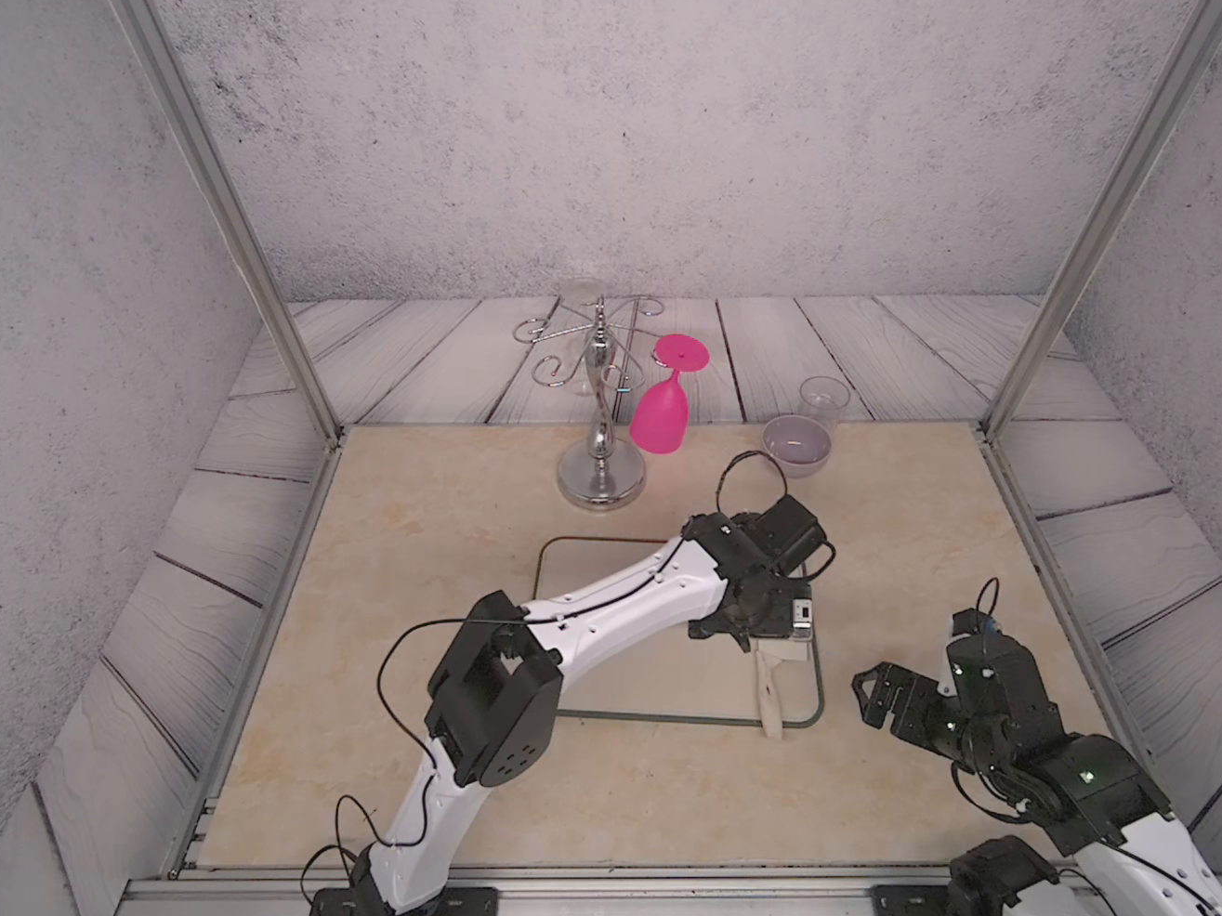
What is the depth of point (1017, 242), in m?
1.010
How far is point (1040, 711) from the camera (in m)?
0.574
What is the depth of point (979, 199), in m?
0.965
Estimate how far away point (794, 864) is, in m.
0.814
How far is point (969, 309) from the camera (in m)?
1.098
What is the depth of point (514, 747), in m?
0.518
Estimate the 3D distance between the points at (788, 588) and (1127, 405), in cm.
57.2
